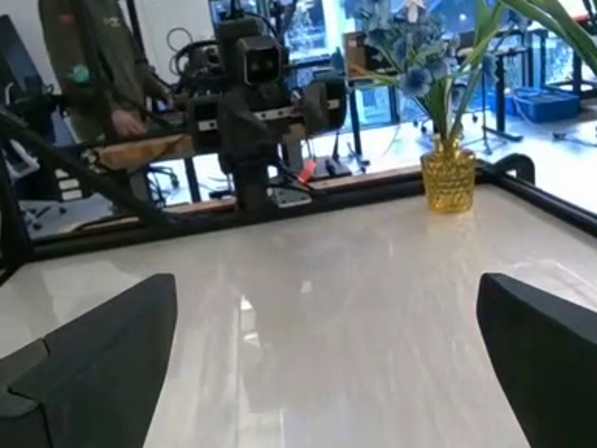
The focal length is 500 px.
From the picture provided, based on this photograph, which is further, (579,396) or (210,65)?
(210,65)

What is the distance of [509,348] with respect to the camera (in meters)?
0.096

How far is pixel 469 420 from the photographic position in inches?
12.79

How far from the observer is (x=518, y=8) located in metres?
0.289

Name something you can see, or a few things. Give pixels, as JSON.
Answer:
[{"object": "person", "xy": [101, 55]}]

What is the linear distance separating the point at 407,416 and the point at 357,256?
276 mm

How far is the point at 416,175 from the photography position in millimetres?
825

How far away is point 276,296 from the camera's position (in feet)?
1.740

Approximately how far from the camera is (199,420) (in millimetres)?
361

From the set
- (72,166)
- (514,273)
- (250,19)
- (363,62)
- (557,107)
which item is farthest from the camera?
(557,107)

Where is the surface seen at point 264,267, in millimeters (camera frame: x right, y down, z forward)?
(-41, 52, 607)

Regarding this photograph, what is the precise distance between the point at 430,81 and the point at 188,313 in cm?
40.9

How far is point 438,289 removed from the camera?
49.6 centimetres

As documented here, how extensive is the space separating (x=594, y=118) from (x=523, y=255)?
515.0 cm

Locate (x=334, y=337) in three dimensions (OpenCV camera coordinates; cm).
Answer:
(3.1, 9.8, 44.0)

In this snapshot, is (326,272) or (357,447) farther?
(326,272)

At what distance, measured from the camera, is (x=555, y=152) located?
12.897 feet

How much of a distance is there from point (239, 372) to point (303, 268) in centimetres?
19.6
